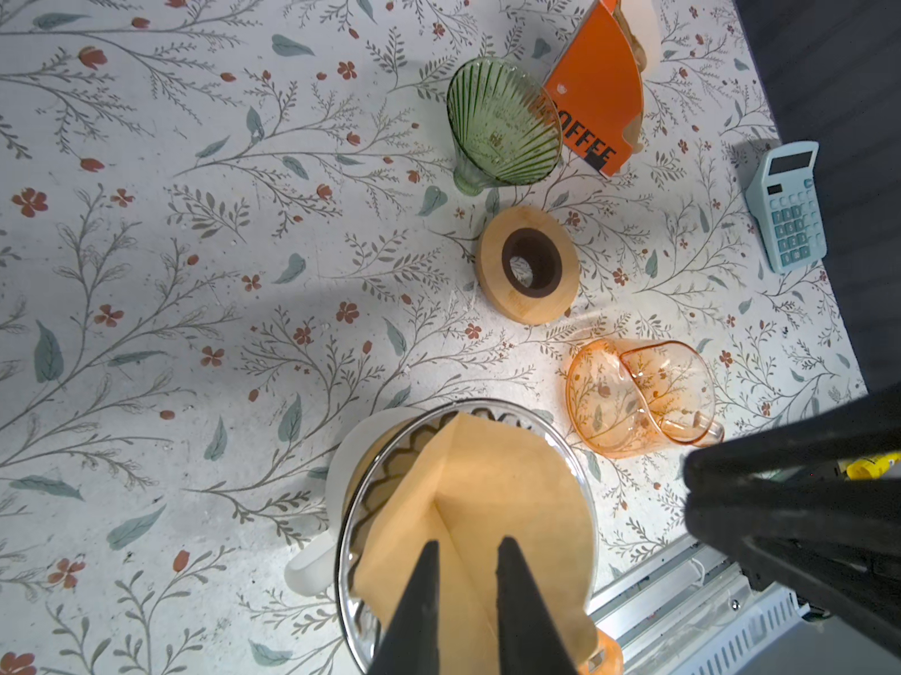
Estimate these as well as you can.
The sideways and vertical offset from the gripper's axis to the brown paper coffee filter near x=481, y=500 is 0.8cm right and 6.3cm down.
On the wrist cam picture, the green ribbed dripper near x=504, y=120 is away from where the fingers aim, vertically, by 9.9cm up.
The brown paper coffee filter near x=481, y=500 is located 9.9cm from the end effector's fingertips.
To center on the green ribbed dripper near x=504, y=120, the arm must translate right.
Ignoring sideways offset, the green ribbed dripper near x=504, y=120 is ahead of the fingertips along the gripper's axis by 30.6cm.
